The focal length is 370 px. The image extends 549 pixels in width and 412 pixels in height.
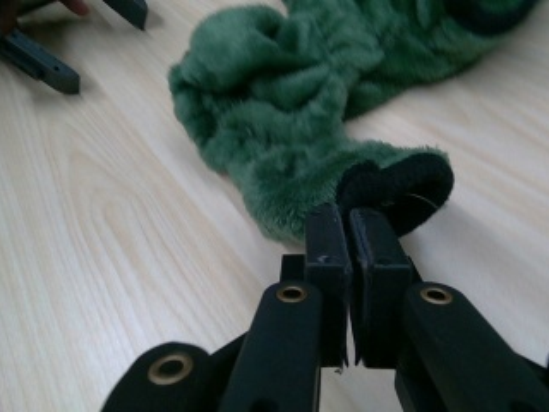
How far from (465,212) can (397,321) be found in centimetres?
10.6

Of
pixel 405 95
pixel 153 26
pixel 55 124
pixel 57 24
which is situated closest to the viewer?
pixel 405 95

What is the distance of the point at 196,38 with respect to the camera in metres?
0.173

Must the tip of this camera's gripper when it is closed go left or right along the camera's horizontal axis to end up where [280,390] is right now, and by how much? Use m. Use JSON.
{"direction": "left", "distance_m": 0.017}

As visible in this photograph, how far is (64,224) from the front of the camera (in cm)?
19.8

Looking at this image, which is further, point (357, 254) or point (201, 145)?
point (201, 145)

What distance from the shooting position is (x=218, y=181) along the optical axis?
0.193 meters

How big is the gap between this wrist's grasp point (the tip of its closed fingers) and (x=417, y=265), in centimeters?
5.8

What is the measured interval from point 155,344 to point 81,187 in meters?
0.103

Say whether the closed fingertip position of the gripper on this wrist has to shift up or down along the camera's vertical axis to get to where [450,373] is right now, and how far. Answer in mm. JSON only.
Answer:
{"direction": "down", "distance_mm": 17}

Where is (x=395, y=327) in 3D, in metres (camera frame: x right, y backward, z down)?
(0.024, -0.072, 0.024)

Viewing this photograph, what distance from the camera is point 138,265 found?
0.175 meters

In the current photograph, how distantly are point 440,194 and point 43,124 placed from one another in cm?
24.4

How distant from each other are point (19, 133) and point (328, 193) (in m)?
0.217

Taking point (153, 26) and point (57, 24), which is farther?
point (57, 24)

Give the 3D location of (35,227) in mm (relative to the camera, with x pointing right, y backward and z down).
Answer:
(-122, -201, 11)

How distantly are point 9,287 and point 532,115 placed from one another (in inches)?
10.49

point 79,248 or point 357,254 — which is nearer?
point 357,254

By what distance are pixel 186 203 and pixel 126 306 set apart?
2.14 inches

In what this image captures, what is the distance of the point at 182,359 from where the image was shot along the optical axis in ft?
0.192

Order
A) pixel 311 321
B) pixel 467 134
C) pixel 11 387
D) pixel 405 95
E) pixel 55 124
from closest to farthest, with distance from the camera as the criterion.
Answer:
pixel 311 321, pixel 11 387, pixel 467 134, pixel 405 95, pixel 55 124

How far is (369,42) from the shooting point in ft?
0.602

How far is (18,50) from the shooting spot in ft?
0.769

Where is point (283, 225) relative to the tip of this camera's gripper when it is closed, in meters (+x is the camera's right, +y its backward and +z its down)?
(-0.014, -0.034, 0.001)

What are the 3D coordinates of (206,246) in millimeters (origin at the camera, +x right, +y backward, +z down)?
(-31, -174, 18)

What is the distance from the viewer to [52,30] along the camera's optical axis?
1.053 ft

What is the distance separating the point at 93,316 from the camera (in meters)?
0.166
